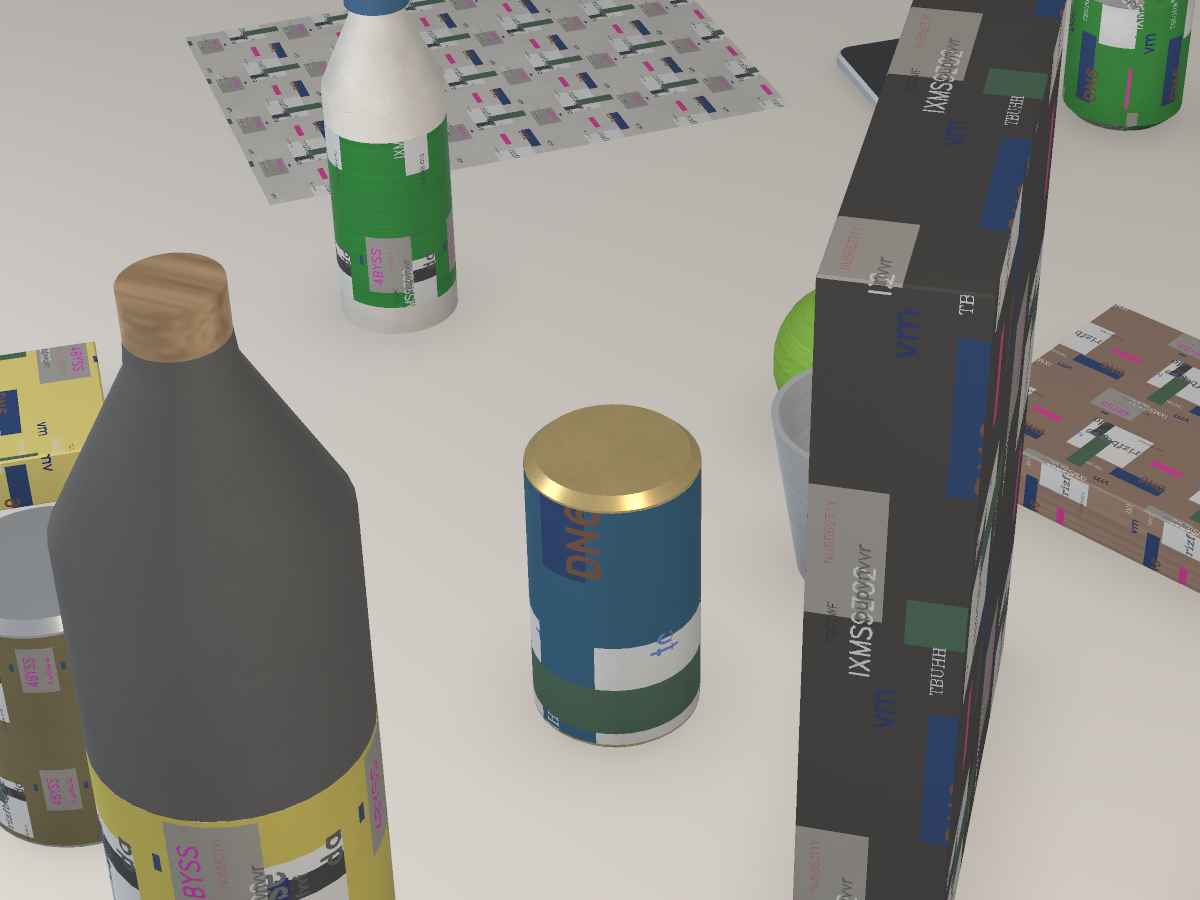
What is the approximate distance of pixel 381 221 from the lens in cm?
117.8

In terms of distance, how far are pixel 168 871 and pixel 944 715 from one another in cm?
24.3

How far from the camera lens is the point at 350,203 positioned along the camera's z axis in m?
1.179

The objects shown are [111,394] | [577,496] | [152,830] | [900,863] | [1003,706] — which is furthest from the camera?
[1003,706]

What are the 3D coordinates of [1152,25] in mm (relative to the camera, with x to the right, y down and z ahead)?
(292, -224, 1323)

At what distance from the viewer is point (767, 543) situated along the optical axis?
107.6 centimetres

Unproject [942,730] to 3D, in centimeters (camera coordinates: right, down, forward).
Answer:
(10.8, 8.8, 78.9)

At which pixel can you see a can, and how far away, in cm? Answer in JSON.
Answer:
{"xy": [614, 573], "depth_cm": 91.8}

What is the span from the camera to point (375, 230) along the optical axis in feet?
3.876

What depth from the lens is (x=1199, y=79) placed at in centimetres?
141.3

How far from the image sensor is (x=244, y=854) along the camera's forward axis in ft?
2.401

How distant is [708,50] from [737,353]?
0.317 m

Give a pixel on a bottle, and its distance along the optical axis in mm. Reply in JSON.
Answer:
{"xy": [217, 620], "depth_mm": 681}

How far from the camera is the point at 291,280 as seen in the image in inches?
49.48

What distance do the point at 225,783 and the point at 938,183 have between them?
273 mm

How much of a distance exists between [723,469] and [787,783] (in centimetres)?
20.4

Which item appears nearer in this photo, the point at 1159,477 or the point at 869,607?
the point at 869,607

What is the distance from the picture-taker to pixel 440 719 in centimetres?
98.8

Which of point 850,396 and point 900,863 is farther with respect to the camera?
point 900,863
